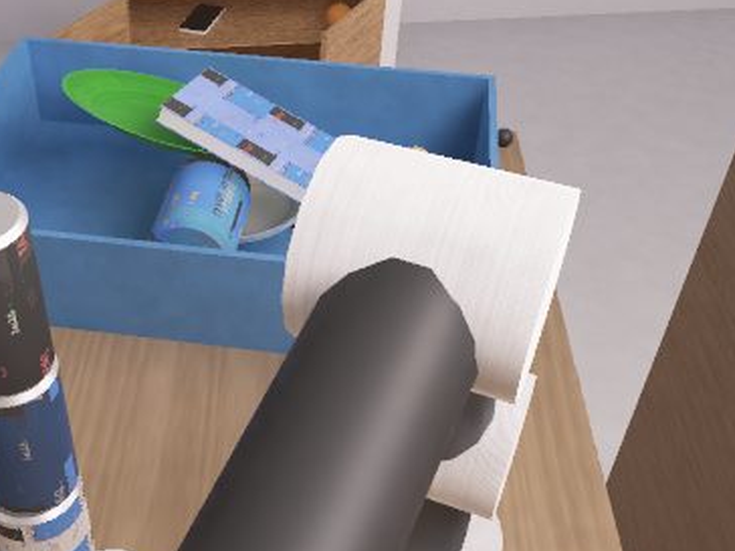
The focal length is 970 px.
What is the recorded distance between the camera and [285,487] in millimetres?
369

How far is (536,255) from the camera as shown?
0.43 meters

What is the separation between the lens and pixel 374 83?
1.22 meters

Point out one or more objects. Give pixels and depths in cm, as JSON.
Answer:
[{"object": "jar", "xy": [204, 204], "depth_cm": 96.0}, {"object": "book", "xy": [247, 132], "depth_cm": 101.5}]

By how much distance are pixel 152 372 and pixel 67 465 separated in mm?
278

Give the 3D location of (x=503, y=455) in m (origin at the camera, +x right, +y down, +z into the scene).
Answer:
(0.089, 0.118, 0.645)

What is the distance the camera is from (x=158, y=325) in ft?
3.17

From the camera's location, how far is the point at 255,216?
112.7 cm

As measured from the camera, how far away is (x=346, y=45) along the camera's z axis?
2.24 meters

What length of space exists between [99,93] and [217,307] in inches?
12.70

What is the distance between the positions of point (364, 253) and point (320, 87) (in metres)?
0.81

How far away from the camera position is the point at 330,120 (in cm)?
125.3

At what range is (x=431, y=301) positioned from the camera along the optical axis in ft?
1.41

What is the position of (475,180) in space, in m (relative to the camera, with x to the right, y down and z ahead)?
(0.050, -0.044, 0.459)
